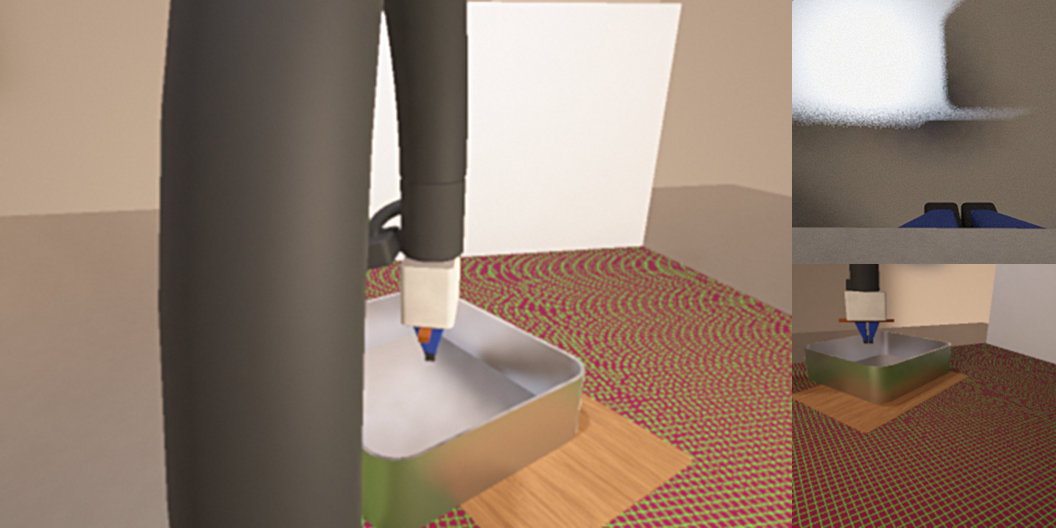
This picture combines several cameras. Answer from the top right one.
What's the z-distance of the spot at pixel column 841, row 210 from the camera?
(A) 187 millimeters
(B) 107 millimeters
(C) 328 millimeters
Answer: A
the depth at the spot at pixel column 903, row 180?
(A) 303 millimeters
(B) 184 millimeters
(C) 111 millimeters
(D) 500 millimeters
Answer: B
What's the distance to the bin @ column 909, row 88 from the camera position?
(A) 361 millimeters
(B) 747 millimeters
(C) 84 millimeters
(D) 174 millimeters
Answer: D
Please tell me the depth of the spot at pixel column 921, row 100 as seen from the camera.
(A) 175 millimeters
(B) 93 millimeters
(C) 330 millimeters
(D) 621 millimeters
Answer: A
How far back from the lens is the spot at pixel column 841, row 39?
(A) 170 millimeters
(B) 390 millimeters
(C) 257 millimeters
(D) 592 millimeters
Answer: A
